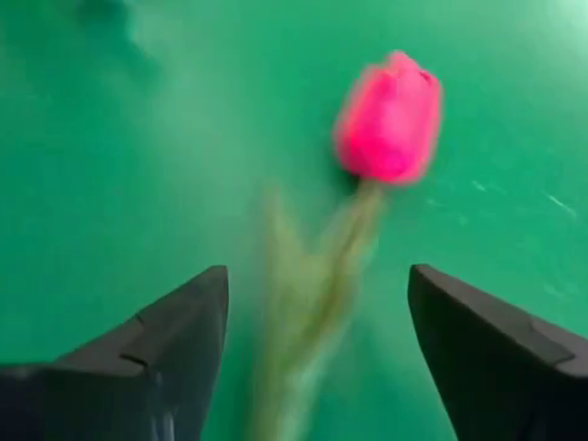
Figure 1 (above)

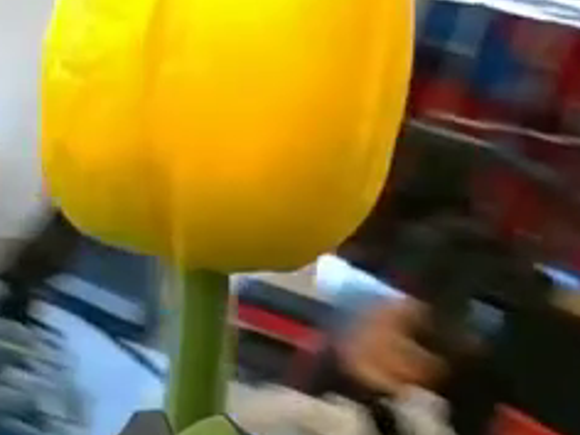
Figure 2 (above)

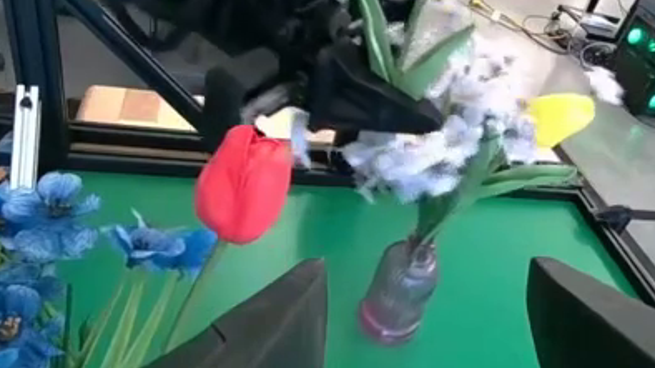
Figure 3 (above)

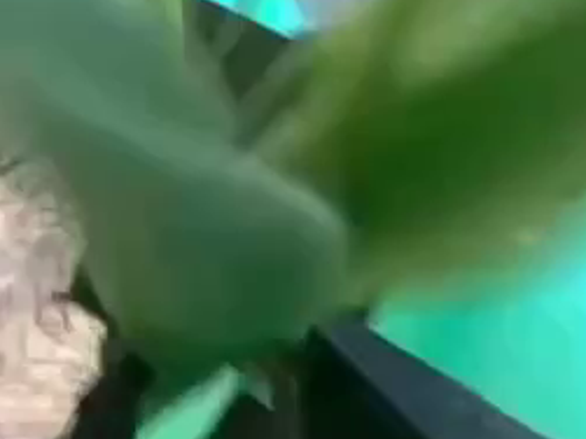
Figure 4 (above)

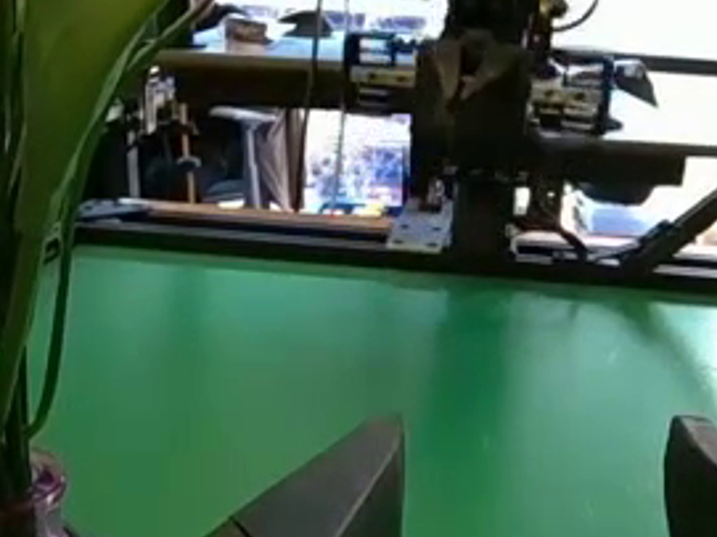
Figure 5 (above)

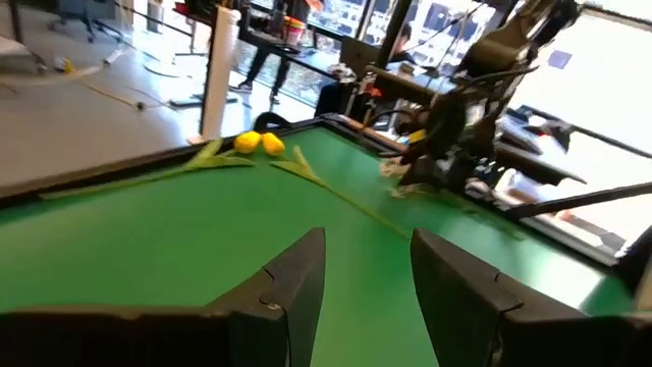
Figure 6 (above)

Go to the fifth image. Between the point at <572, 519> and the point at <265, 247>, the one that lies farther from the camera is the point at <265, 247>.
